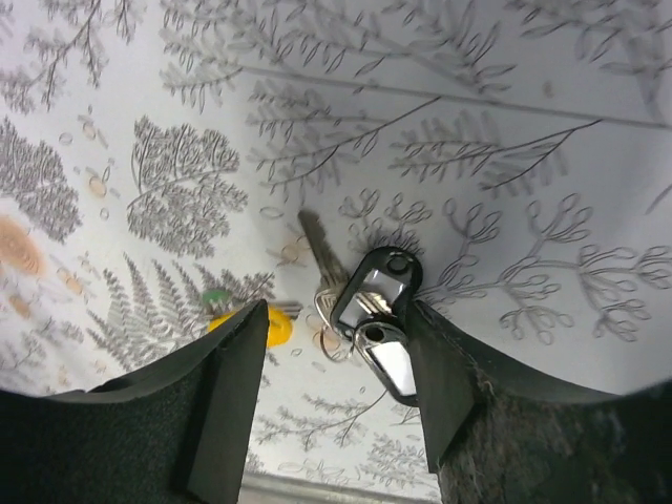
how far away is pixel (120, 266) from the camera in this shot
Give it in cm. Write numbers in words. Twenty centimetres.
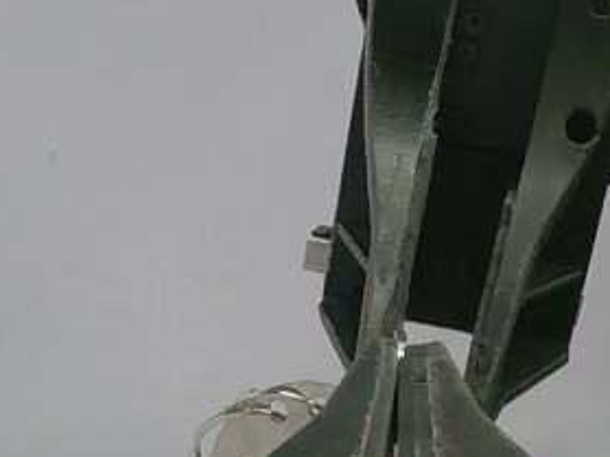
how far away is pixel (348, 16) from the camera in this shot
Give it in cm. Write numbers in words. Seventy-nine centimetres.
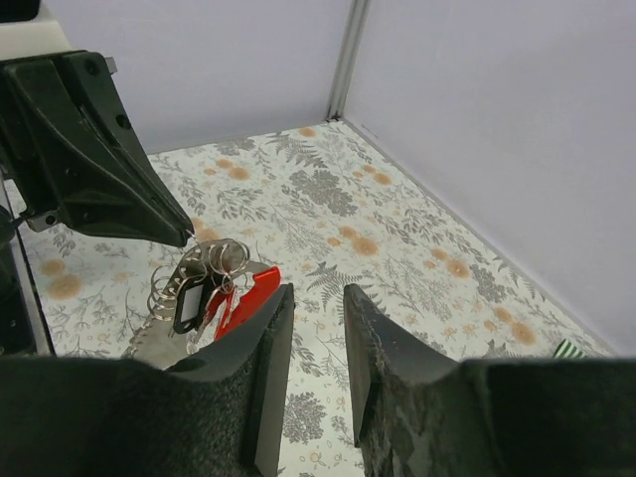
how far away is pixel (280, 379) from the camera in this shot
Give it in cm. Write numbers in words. Eleven centimetres.
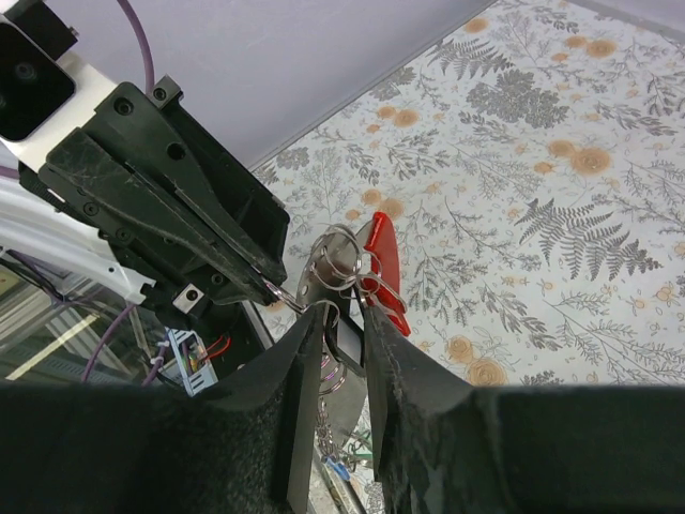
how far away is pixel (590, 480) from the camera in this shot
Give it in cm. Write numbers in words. Three centimetres.
